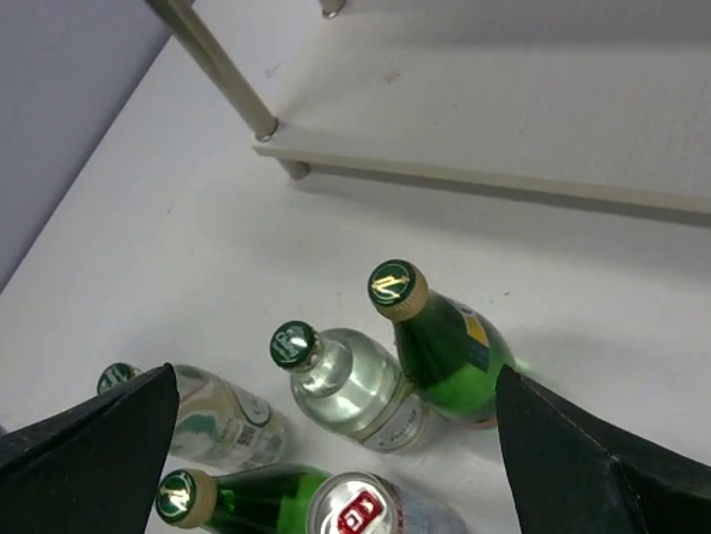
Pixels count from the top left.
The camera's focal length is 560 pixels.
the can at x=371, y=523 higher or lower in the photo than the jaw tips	lower
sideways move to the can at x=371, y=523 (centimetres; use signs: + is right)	+1.4
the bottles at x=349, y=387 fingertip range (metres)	0.181
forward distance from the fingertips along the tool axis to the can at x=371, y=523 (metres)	0.017
